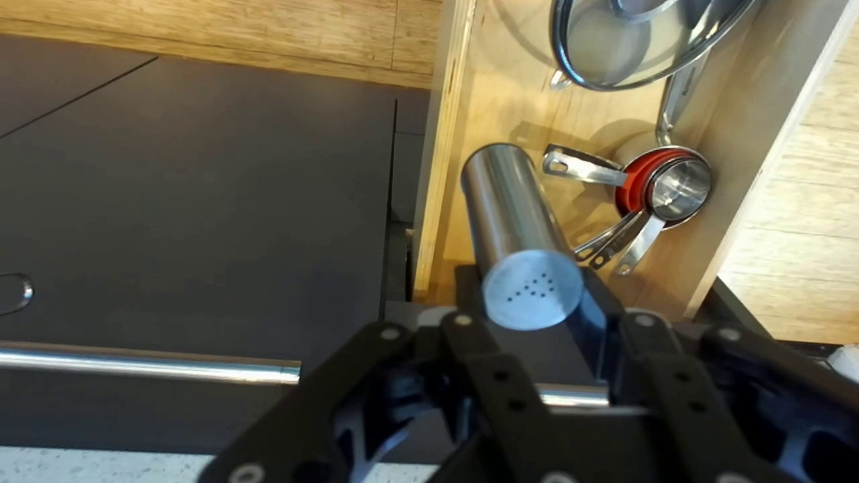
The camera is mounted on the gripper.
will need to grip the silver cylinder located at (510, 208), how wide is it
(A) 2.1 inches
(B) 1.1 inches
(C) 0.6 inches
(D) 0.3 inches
B

